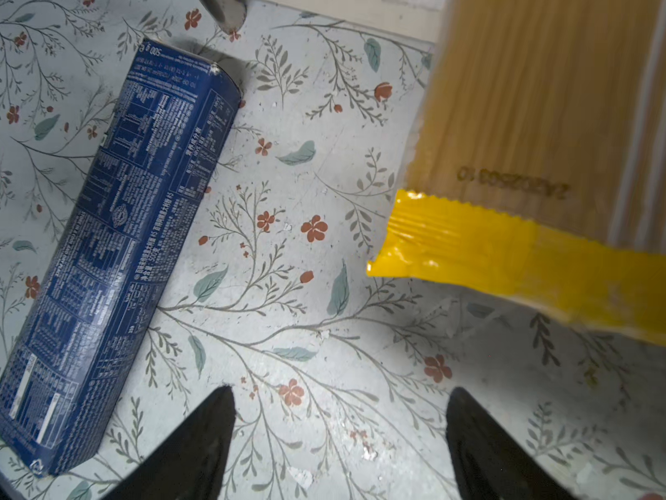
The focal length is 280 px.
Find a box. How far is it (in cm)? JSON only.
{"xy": [156, 158], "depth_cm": 17.6}
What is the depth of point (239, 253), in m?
0.19
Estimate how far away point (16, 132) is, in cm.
26.7
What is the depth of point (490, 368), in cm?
14.8
